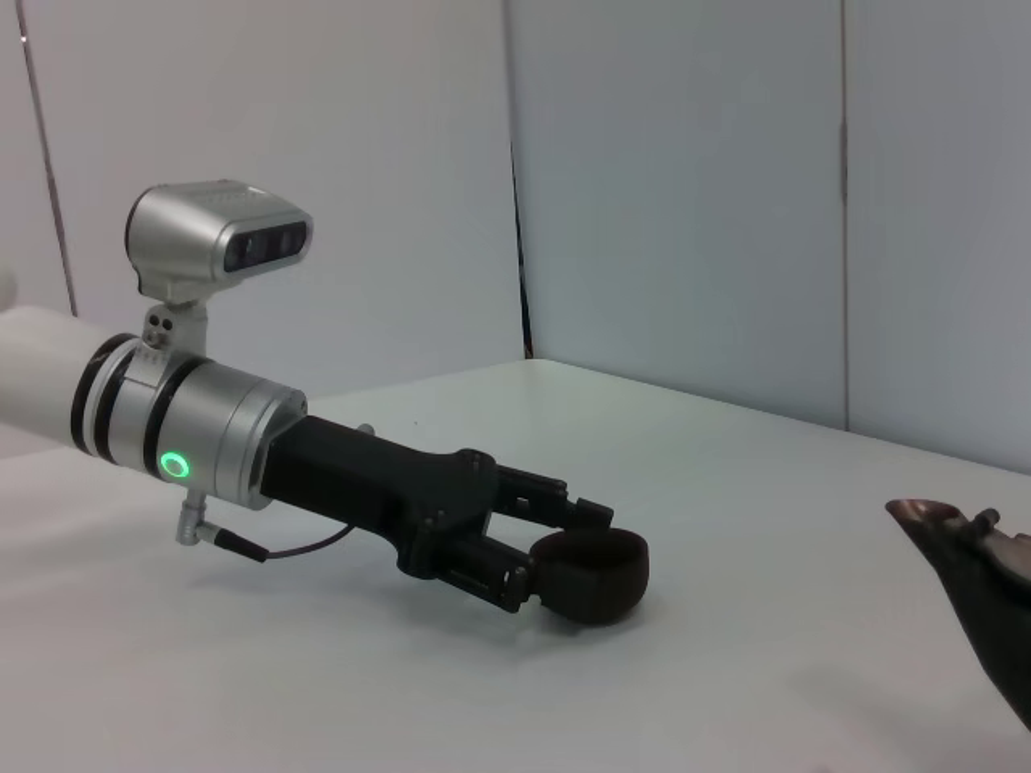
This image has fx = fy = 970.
In reality, the teacup is 5.0 centimeters wide.
In camera coordinates, the teacup has a depth of 39.8 centimeters.
